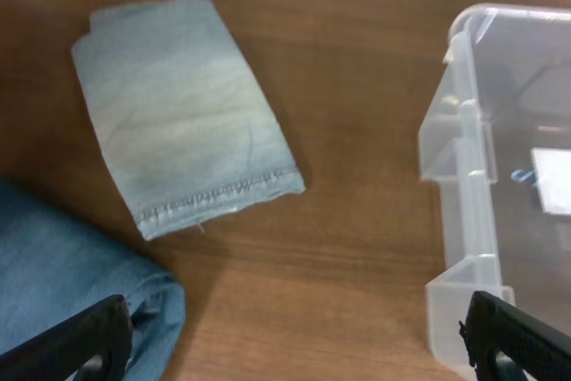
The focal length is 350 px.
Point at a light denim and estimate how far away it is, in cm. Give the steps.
Location: (200, 160)
Edges: (97, 135), (256, 82)
Span in the image = √((256 − 97)² + (135 − 82)²) = 168 px
Actual span ≈ 15.9 cm
Depth = focal length × actual span / span in the image = 350 × 15.9 / 168 = 33.1 cm
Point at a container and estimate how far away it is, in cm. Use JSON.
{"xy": [539, 96], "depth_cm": 33.1}
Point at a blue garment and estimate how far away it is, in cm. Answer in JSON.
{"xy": [43, 265], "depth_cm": 26.1}
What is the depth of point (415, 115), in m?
0.381
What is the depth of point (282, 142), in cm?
33.9
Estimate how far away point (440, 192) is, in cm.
34.9
